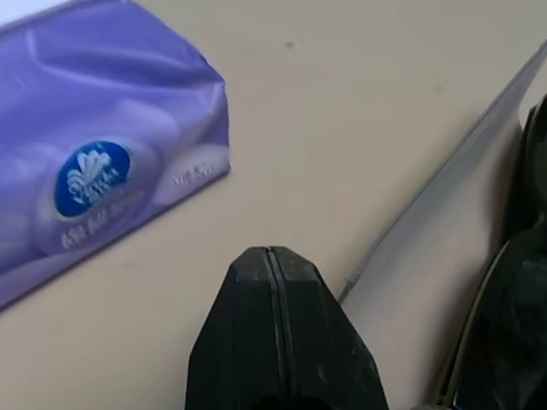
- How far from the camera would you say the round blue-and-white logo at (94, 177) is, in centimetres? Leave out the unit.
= 15.8
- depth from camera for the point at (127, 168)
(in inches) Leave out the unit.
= 6.5
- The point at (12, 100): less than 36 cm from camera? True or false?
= true
